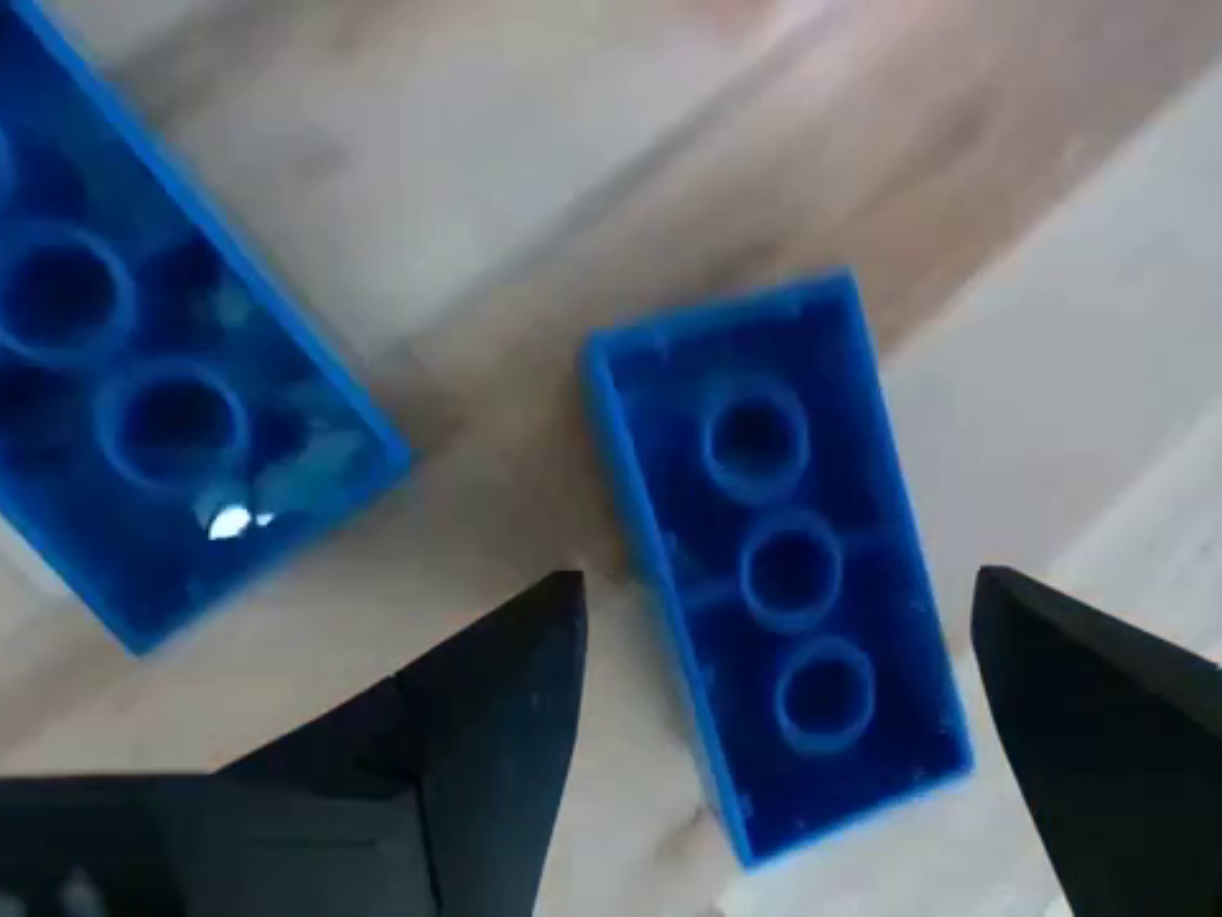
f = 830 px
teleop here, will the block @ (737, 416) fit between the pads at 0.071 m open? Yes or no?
Yes
